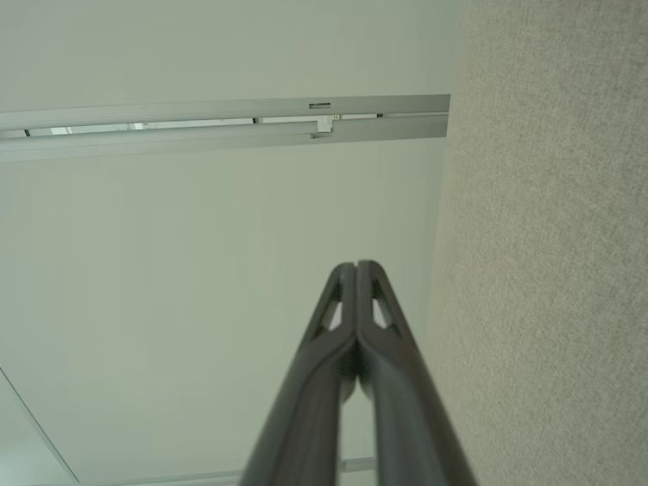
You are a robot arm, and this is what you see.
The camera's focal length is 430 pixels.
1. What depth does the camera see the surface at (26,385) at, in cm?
Its depth is about 83.7 cm.
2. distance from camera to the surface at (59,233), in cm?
About 67.8 cm from the camera.
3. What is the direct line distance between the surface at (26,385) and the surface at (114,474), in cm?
Best guess: 31.5 cm.
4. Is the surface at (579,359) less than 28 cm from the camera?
Yes
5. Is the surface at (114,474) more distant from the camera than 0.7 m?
Yes
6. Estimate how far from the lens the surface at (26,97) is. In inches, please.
About 22.6 in.
